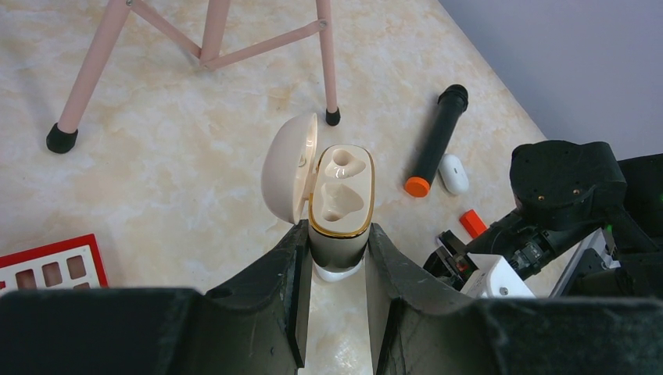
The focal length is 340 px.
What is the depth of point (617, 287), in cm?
48.7
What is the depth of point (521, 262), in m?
0.301
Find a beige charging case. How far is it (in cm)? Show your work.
Location: (335, 185)
Edges: (267, 154), (368, 226)
Span in pixels = √((368 - 267)² + (226 - 154)²) = 124 px
Real span ≈ 4.2 cm
Depth = focal length · real span / span in pixels = 340 · 4.2 / 124 = 11.5 cm
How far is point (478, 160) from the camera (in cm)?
58.7
